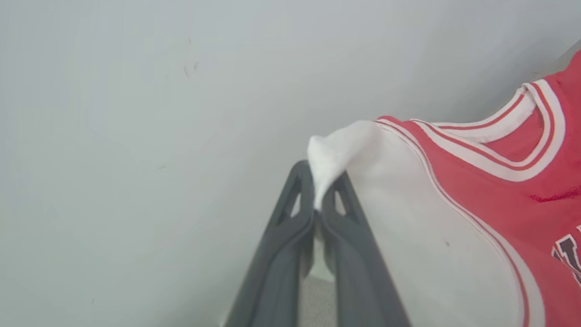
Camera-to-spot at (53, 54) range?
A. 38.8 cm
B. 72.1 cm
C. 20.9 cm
A.
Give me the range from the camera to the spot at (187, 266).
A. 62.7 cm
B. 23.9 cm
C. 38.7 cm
A.
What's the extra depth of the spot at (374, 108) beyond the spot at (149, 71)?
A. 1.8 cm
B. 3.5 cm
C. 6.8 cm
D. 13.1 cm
D.
